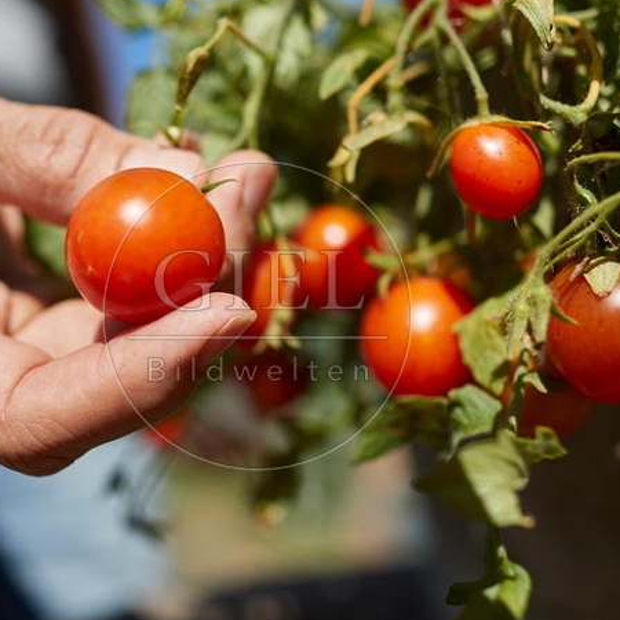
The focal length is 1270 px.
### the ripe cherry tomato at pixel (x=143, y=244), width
Approx. 29mm

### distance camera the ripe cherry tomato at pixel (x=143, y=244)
Approx. 246mm

